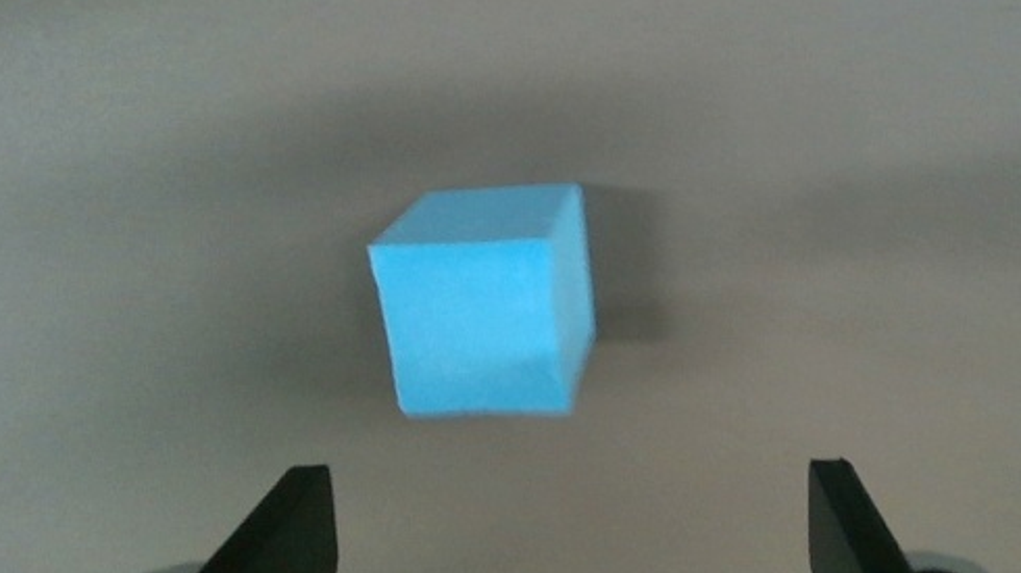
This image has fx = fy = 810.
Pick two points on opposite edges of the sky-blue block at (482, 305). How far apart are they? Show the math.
Real size ≈ 7.8 cm
Edge pixels: (476, 190), (489, 413)
Size in pixels = √((489 - 476)² + (413 - 190)²) = 223 px
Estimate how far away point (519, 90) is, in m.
0.288
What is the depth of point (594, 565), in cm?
34.5
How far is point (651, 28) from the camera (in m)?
0.277
